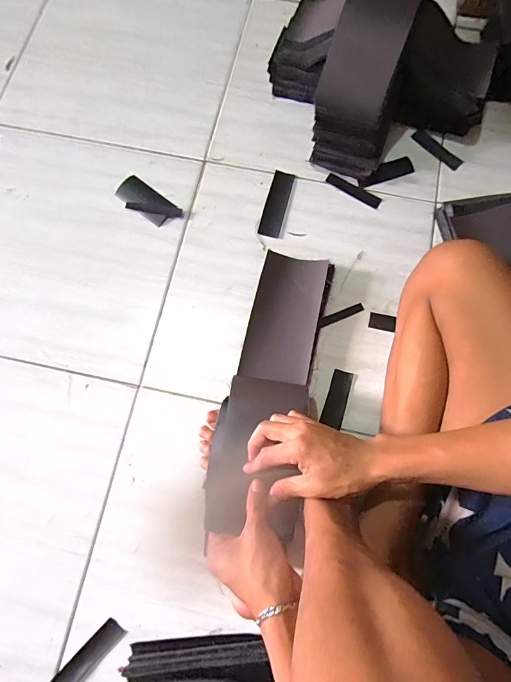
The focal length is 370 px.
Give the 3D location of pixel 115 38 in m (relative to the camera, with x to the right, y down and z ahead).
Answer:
(-0.270, -0.585, 0.706)

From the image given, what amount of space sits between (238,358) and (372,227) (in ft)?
1.012

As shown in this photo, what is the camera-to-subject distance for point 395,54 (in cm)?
61.6

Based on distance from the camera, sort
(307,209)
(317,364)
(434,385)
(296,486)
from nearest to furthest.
1. (296,486)
2. (434,385)
3. (317,364)
4. (307,209)

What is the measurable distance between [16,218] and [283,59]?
512 millimetres

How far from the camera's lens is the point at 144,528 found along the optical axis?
0.498m

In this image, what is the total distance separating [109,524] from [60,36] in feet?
2.864

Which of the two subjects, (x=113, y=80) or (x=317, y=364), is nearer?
(x=317, y=364)

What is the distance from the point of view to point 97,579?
47.9 cm

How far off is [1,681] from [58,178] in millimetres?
720

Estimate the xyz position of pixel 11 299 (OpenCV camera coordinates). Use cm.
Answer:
(-38.2, -6.5, 57.3)

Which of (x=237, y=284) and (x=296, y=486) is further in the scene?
(x=237, y=284)

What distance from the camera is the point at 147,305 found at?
57.4 cm

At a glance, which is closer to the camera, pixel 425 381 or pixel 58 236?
pixel 425 381

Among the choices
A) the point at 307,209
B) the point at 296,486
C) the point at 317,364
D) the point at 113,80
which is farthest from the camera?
the point at 113,80

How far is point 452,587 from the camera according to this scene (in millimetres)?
375

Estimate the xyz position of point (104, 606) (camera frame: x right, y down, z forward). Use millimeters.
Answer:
(-196, 344, 473)

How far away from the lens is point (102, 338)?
0.560 meters

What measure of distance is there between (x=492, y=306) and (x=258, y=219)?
1.183 feet

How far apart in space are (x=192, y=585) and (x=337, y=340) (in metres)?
0.391

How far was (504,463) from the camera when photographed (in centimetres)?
32.5

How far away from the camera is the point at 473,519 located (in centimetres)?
39.7

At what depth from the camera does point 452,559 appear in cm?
39.3
